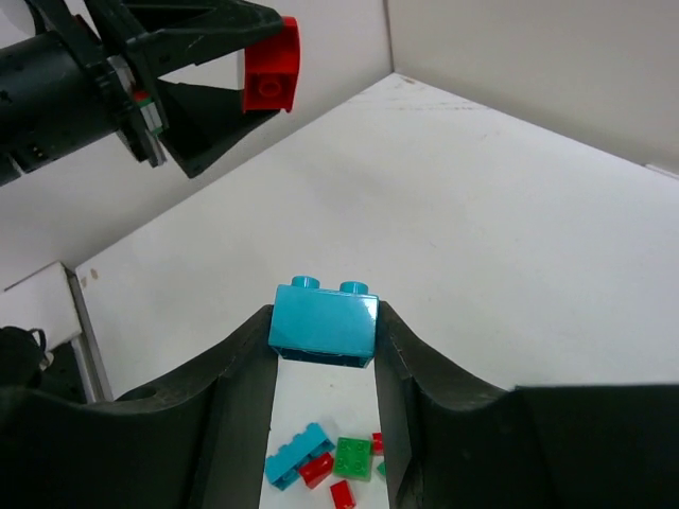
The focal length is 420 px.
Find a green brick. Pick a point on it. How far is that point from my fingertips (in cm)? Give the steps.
Where the fingertips would meet: at (326, 311), depth ~ 14.9 cm
Green brick: at (352, 455), depth ~ 37.8 cm
Forward = object depth - fingertip depth = 37.8 - 14.9 = 22.9 cm
Right of the fingertips ~ 1.5 cm
Down from the fingertips ~ 16.0 cm
Distance = sqrt(forward**2 + right**2 + down**2) = sqrt(22.9**2 + 1.5**2 + 16.0**2) = 28.0 cm
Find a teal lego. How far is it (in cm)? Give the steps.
Position in the image: (321, 326)
Edges: (273, 315), (374, 326)
Apparent size = sqrt((374 - 273)**2 + (326 - 315)**2) = 102 px
Physical size ~ 3.1 cm
Depth = focal length * physical size / apparent size = 420 * 3.1 / 102 = 12.8 cm
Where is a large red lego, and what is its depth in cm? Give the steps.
Position in the image: (272, 58)
Edges: (244, 63), (299, 64)
Apparent size = sqrt((299 - 244)**2 + (64 - 63)**2) = 55 px
Physical size ~ 3.1 cm
Depth = focal length * physical size / apparent size = 420 * 3.1 / 55 = 23.7 cm
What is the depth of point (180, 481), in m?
0.06
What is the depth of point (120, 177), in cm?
69.0
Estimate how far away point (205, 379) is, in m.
0.08
